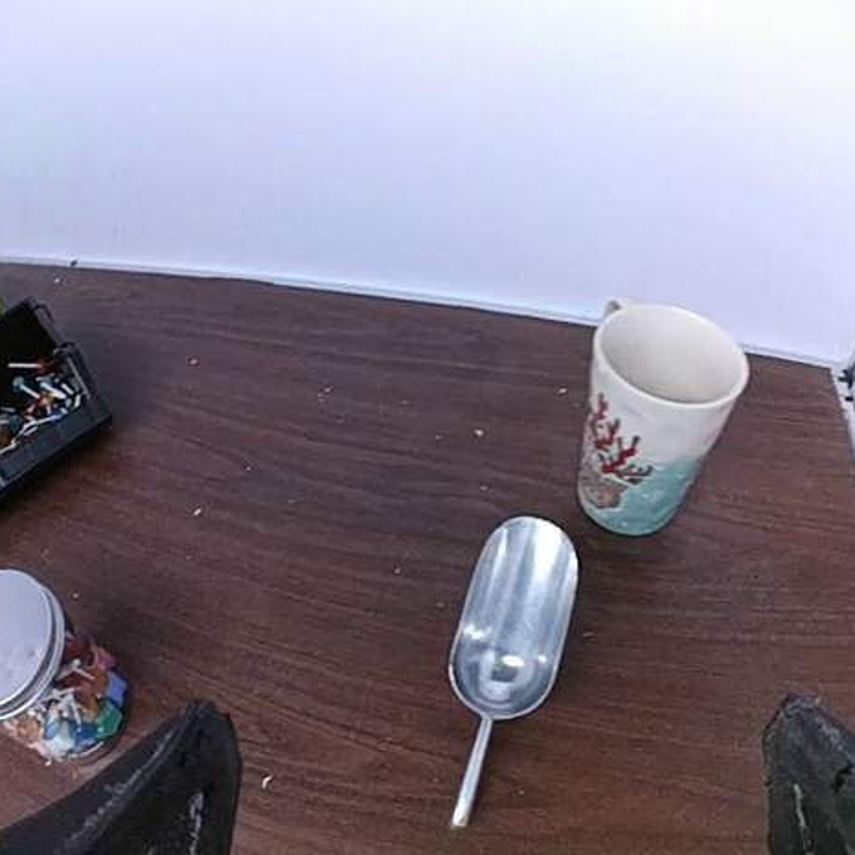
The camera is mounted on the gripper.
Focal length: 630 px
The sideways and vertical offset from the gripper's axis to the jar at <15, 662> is 23.7cm left and 12.0cm down.
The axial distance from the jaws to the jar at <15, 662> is 9.7cm.
